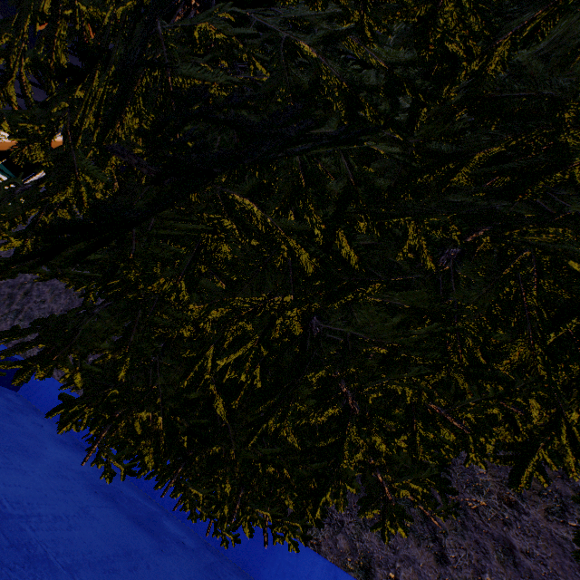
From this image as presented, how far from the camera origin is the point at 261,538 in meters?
3.35

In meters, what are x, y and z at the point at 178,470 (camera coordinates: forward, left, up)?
(1.61, 0.62, -1.01)

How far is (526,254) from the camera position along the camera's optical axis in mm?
1595

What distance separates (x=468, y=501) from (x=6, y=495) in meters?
4.27

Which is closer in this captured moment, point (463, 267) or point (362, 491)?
point (463, 267)

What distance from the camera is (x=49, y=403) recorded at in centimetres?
524

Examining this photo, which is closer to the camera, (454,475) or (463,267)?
(463,267)

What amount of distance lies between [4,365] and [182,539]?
2.92 meters

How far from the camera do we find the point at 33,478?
2.66 meters

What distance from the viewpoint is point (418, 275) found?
5.26ft

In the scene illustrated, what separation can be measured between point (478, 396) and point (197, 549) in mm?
3505

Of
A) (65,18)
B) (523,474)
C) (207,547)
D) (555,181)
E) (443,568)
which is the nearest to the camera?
(555,181)

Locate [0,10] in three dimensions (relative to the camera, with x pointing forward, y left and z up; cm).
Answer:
(303, 303, 292)

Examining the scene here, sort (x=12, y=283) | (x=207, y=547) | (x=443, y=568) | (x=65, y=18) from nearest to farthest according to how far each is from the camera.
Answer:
(x=65, y=18) < (x=443, y=568) < (x=207, y=547) < (x=12, y=283)

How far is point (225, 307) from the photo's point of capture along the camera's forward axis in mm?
1776

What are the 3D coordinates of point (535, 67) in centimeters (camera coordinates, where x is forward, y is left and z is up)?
(127, -108, 98)

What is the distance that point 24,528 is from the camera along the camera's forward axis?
1.93 metres

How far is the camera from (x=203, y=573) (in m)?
2.67

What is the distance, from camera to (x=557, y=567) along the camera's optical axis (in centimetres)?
274

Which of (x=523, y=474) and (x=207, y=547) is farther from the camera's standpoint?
(x=207, y=547)

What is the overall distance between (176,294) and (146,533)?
2.60m

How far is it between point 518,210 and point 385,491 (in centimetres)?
149

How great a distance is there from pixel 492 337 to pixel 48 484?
3.84 meters
